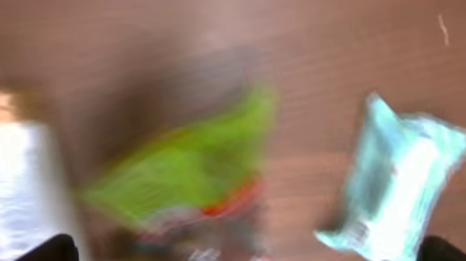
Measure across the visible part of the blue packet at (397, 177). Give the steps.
Actual size ≈ 12.7 cm
Edges: (366, 257), (422, 114)
Size in pixels = √((422 - 366)² + (257 - 114)²) = 154 px
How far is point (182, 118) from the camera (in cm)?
31.2
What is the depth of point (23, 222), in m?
0.27
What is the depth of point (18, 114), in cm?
26.7
